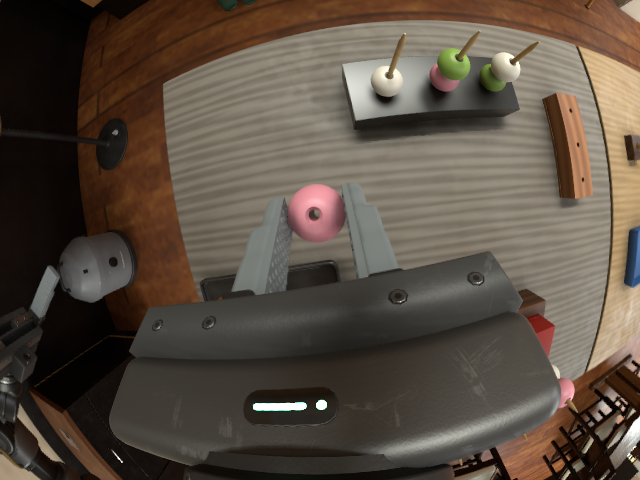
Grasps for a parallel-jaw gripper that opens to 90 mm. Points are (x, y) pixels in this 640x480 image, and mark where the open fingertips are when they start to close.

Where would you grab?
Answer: [[506, 47], [531, 69]]

